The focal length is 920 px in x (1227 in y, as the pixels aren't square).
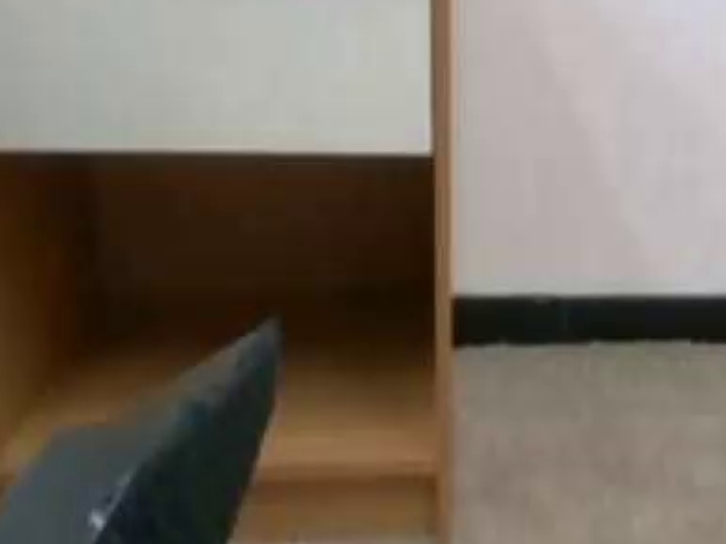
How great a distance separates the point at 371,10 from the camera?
2.276ft

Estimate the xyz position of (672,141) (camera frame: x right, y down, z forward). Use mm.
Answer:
(362, -117, 1033)

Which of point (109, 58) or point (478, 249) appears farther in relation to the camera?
point (478, 249)

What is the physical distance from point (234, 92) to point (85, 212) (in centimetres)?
37.9

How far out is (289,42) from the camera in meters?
0.702

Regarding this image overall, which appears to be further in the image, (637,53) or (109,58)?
(637,53)

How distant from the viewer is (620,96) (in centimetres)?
102.7

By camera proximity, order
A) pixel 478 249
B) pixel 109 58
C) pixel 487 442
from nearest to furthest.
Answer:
pixel 109 58 < pixel 487 442 < pixel 478 249

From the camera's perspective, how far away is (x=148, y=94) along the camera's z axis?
2.356 feet

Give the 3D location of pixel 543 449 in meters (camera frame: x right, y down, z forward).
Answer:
(0.188, 0.138, 0.928)

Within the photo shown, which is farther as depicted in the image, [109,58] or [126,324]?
[126,324]

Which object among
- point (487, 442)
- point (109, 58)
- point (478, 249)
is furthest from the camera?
point (478, 249)

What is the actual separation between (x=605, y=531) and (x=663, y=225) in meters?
0.357

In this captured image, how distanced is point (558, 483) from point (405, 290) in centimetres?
26.5

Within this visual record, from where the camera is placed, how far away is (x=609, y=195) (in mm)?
1056

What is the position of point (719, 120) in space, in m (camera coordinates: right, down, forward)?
(0.417, -0.136, 1.024)

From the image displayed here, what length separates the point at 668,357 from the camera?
1.058 m

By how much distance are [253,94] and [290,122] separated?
3.0cm

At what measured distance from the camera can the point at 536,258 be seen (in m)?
1.082

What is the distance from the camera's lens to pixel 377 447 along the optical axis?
82.2cm

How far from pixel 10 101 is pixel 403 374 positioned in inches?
14.99

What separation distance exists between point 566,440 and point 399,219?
0.891ft

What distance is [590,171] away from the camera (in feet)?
3.444
